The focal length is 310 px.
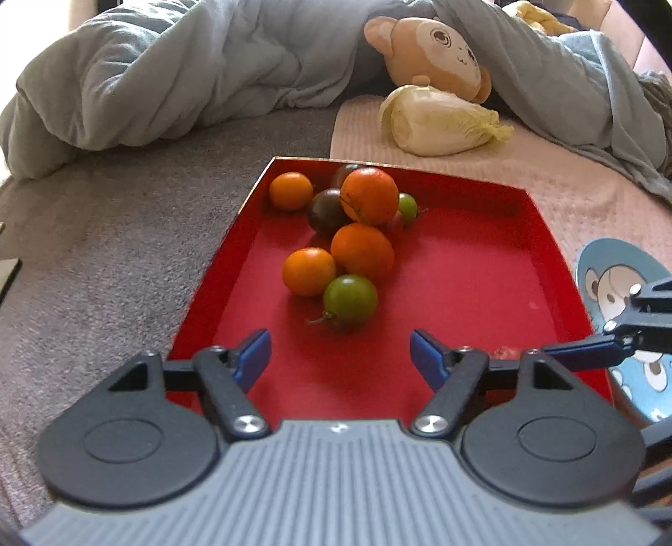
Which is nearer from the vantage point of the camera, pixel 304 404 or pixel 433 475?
pixel 433 475

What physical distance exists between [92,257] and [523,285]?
0.376 metres

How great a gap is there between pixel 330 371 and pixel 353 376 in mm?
13

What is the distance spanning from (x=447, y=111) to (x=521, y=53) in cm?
29.3

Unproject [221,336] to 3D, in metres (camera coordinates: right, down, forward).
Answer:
(-0.072, 0.047, 0.176)

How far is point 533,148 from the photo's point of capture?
0.398m

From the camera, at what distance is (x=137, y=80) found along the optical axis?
0.265 m

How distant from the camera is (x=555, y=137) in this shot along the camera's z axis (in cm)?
44.1

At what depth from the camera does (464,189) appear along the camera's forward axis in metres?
0.262

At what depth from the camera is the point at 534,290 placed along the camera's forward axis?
208 millimetres

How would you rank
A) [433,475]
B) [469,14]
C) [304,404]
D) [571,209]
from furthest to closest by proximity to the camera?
[469,14]
[571,209]
[304,404]
[433,475]

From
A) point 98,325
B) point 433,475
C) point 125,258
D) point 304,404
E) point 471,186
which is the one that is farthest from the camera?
point 471,186

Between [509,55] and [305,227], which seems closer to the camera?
[305,227]

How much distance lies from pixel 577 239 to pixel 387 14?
1.414 feet

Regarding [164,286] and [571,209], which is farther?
[571,209]

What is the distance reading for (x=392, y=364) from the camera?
0.558 ft

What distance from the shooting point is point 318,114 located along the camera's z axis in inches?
17.20

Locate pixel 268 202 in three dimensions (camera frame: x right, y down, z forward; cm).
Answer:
(-6.2, -4.8, 26.0)

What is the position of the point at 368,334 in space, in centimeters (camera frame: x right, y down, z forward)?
(1.7, 4.5, 18.4)

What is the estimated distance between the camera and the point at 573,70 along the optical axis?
392mm

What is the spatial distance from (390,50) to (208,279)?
0.411 metres

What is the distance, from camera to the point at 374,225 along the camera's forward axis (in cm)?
20.3

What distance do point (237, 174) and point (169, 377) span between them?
0.271m
